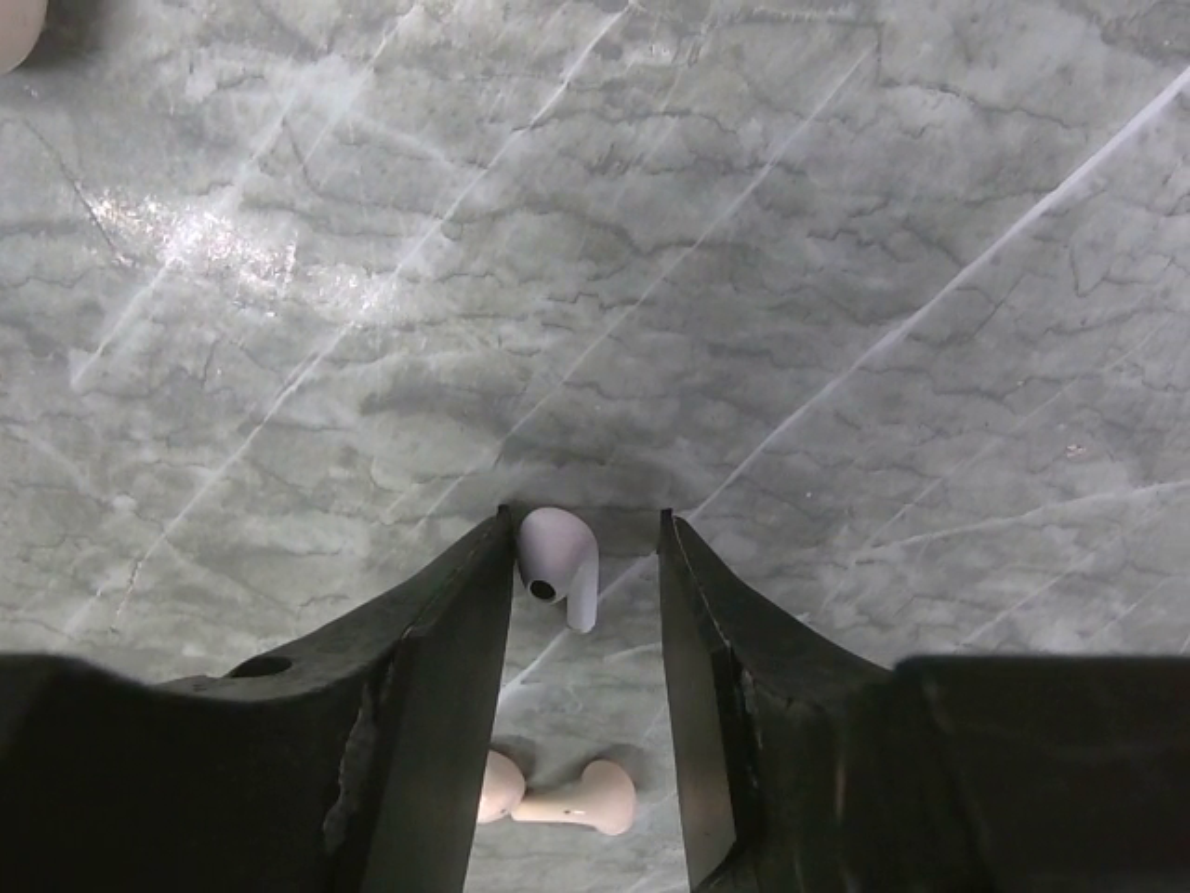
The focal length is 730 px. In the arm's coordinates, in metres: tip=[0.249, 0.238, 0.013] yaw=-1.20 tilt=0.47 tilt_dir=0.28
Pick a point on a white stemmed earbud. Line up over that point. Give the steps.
White stemmed earbud: pixel (555, 544)
Where the gripper would land: (582, 530)
Error right in the picture ~ -0.006 m
Error up in the picture ~ -0.003 m
Picture right, in the arm's axes = (cos(yaw), sin(yaw)) = (cos(-1.20), sin(-1.20)) = (0.362, -0.932)
Picture up, in the arm's axes = (-sin(yaw), cos(yaw)) = (0.932, 0.362)
Move = error right * picture right + error up * picture up = -0.006 * (0.362, -0.932) + (-0.003) * (0.932, 0.362) = (-0.005, 0.005) m
New position = tip + move = (0.249, 0.238) + (-0.005, 0.005) = (0.244, 0.243) m
Distance to move = sqrt((-0.005)**2 + 0.005**2) = 0.007 m
Lined up before the move (within 0.02 m)? 0.007 < 0.02, so yes
